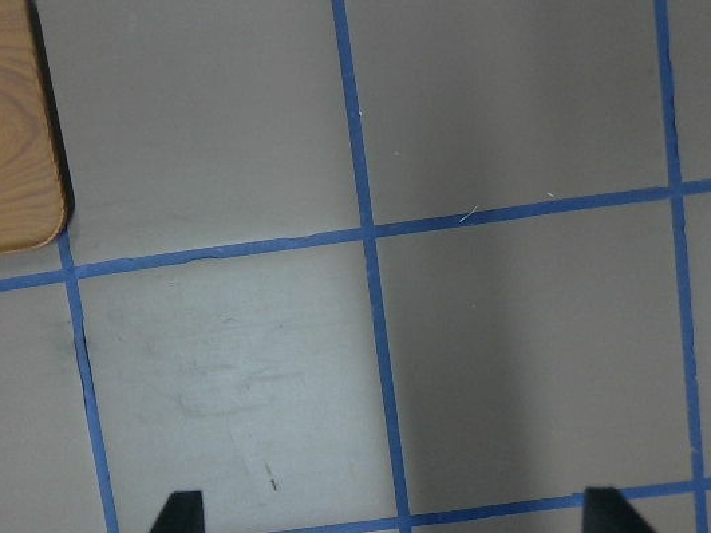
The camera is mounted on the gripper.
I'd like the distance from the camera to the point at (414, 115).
~48.3 cm
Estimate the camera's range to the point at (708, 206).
~48.7 cm
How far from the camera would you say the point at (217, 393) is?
~50.0 cm
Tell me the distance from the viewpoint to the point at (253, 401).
~50.0 cm
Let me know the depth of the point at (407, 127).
~48.4 cm
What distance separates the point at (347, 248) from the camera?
~49.1 cm
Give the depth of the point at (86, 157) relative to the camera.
~48.6 cm
